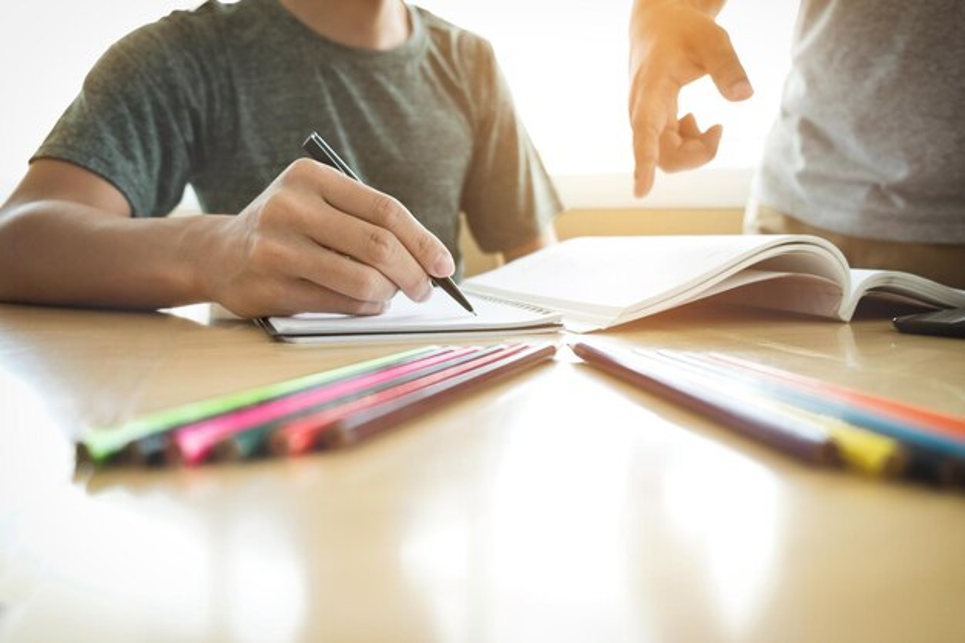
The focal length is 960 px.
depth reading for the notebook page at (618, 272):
70 cm
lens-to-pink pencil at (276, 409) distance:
34 cm
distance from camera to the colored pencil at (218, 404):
34 cm
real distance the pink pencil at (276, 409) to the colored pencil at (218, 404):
2 cm
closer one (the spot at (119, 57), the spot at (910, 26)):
The spot at (910, 26)
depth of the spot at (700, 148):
78 cm
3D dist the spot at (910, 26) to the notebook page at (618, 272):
36 cm
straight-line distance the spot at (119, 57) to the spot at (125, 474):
77 cm
